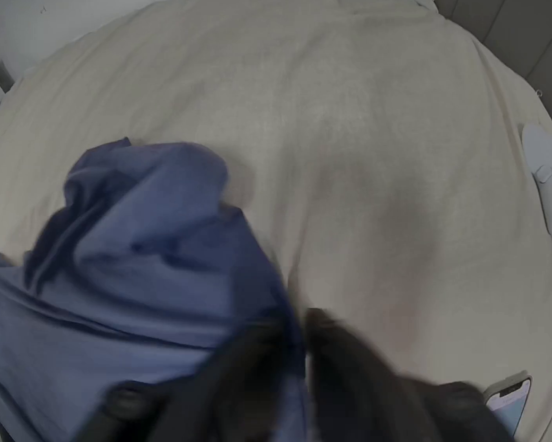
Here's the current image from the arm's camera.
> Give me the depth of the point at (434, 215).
roughly 12.5 cm
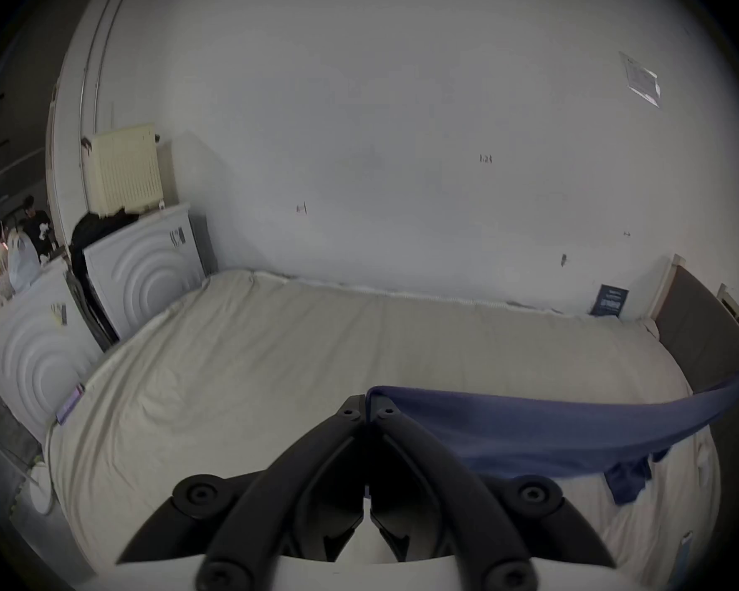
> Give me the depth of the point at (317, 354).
roughly 54.1 cm
